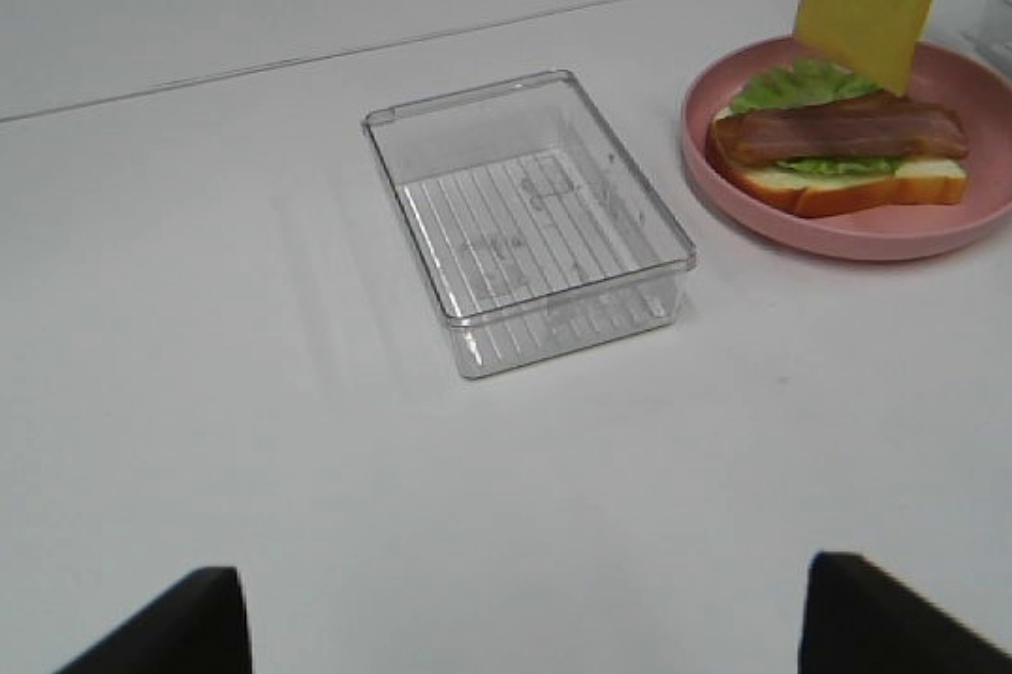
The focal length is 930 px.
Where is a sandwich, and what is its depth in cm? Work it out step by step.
Position in the image: (813, 140)
Opposite edges: (727, 106), (962, 195)
Size in the image = √((962 - 727)² + (195 - 106)²) = 251 px
Actual size ≈ 14.8 cm
Depth = focal length × actual size / size in the image = 930 × 14.8 / 251 = 54.8 cm
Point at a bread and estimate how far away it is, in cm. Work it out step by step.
Position in the image: (922, 181)
Opposite edges: (709, 162), (960, 200)
Size in the image = √((960 - 709)² + (200 - 162)²) = 254 px
Actual size ≈ 14.6 cm
Depth = focal length × actual size / size in the image = 930 × 14.6 / 254 = 53.5 cm
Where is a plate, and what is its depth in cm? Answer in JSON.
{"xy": [1005, 159], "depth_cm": 55.6}
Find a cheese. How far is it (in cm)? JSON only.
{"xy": [864, 17], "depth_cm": 48.3}
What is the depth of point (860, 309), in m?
0.500
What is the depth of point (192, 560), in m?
0.411
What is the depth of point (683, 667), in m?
0.371
